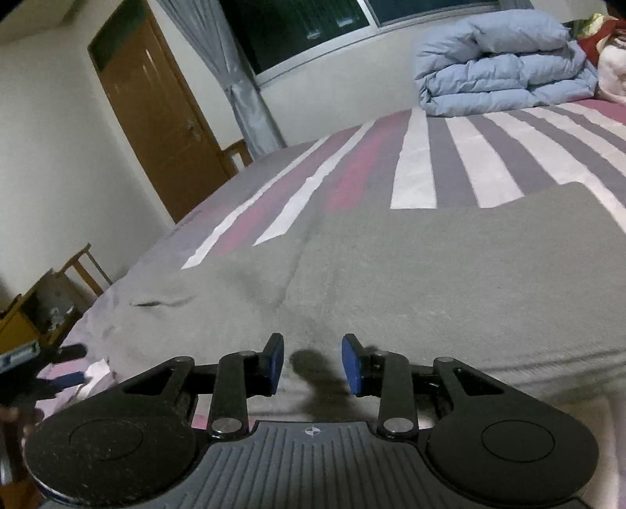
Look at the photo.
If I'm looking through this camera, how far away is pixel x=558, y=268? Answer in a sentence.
Seen from the camera, pixel x=558, y=268 lies at a depth of 0.5 ft.
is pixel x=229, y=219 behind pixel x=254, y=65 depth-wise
no
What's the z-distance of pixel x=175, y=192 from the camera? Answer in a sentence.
The distance between the camera and pixel x=175, y=192 comes out to 7.0 ft.
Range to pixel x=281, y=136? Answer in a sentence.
The camera is separated from pixel x=281, y=136 by 5.5 ft.
